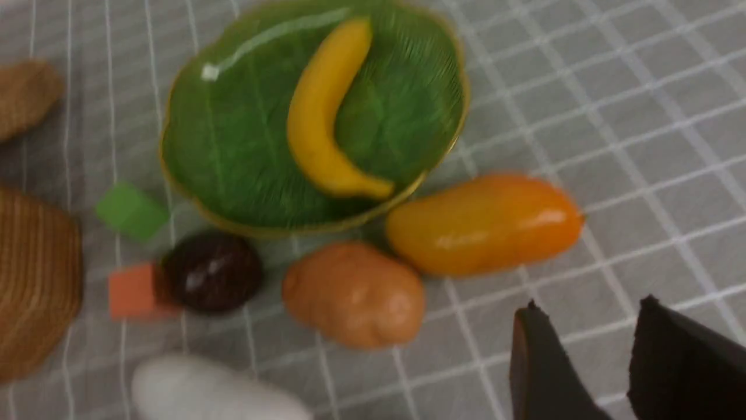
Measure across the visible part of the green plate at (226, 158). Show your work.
Actual size ≈ 23.3 cm
Edges: (167, 118), (464, 118)
Size in the image = 464 - 167 = 297 px
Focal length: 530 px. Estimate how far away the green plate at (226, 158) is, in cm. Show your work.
Depth = focal length · actual size / size in the image = 530 · 23.3 / 297 = 41.6 cm
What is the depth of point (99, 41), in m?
0.554
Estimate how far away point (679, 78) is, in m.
0.370
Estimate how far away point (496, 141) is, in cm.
38.6
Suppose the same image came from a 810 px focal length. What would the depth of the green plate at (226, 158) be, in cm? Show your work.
Depth = focal length · actual size / size in the image = 810 · 23.3 / 297 = 63.5 cm
